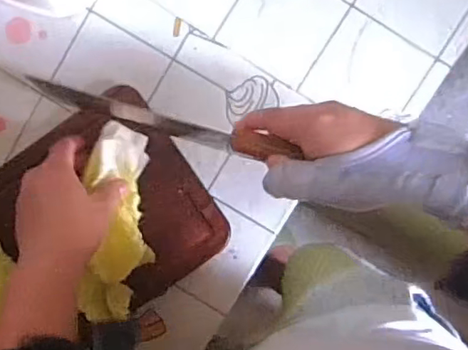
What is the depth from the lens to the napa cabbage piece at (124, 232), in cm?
52.4
